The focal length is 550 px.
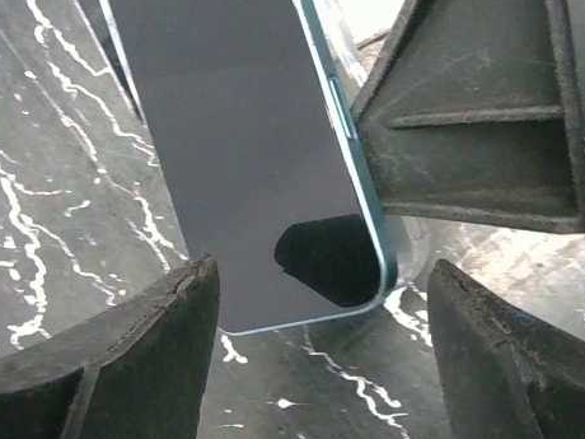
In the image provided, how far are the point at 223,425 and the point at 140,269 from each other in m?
0.085

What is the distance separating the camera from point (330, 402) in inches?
10.14

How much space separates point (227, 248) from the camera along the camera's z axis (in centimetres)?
16.5

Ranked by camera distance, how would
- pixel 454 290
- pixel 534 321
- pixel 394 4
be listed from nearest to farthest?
pixel 534 321, pixel 454 290, pixel 394 4

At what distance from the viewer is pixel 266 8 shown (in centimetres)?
14.4

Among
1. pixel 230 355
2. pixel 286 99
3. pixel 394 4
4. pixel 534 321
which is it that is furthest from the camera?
pixel 230 355

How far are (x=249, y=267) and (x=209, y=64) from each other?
5.9 cm

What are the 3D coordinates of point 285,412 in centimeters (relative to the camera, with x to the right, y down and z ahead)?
(-0.3, 9.1, 26.2)

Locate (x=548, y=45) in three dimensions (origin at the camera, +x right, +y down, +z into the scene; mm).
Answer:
(50, -34, 104)

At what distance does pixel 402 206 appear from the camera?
0.138 meters

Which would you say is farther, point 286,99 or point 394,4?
point 394,4

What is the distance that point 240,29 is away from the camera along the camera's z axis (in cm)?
14.9

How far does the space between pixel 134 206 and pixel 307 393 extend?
0.120m

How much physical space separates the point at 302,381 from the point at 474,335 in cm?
16.7

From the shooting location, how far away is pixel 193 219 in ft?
0.565

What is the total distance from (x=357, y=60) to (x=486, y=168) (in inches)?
5.25

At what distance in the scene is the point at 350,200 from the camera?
0.454ft

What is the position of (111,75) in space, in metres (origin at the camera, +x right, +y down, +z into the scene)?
(-0.085, -0.068, 0.264)

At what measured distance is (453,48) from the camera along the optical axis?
117mm

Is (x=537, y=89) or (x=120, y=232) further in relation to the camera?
(x=120, y=232)

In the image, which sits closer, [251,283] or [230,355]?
[251,283]

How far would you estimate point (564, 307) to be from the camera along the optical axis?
235mm
